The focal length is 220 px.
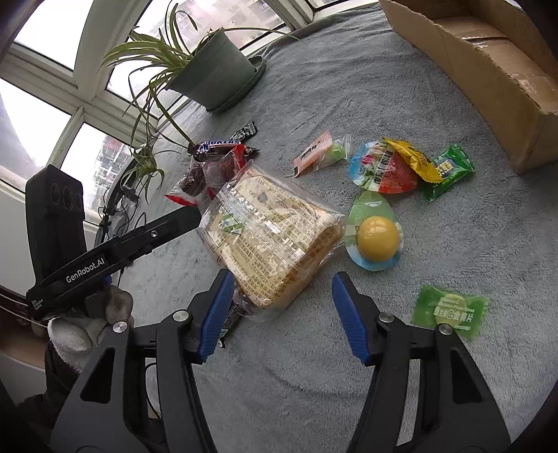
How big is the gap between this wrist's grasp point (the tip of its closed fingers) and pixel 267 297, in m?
0.017

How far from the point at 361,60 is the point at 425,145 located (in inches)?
5.82

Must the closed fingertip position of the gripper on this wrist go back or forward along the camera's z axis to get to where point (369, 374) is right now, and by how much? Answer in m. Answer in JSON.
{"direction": "back", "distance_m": 0.027}

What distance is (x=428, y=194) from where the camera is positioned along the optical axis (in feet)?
0.379

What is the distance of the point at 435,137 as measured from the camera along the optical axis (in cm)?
12.2

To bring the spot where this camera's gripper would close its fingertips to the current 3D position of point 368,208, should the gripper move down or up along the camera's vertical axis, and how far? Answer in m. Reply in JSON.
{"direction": "up", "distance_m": 0.044}

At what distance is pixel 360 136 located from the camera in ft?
0.537

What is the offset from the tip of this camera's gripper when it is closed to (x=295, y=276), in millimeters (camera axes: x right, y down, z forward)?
(9, -1, 4)

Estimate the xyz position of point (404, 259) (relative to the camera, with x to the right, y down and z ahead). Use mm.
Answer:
(78, 24, 118)

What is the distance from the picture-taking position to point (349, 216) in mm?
138

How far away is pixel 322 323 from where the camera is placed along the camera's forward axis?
0.135 metres

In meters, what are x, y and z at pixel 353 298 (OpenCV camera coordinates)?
(0.033, 0.036, 0.089)

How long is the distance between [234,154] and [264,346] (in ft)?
0.585

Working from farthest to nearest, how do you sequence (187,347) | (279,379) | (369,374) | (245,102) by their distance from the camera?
(245,102) → (279,379) → (369,374) → (187,347)

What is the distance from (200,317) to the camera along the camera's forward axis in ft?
0.246

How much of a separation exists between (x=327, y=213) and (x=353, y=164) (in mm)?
42

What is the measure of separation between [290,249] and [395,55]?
0.782ft

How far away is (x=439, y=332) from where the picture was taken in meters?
0.057

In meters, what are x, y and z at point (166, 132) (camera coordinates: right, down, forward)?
(-0.372, -0.288, 0.592)

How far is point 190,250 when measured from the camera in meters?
0.266

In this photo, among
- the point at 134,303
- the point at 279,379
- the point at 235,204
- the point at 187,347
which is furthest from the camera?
the point at 134,303

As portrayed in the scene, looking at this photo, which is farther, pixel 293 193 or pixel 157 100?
pixel 157 100

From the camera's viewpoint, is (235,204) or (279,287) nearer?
(279,287)

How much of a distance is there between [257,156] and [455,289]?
22.6 cm

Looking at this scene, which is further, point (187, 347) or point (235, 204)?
point (235, 204)

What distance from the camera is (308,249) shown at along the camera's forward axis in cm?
12.9

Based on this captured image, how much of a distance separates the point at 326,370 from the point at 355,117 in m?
0.208
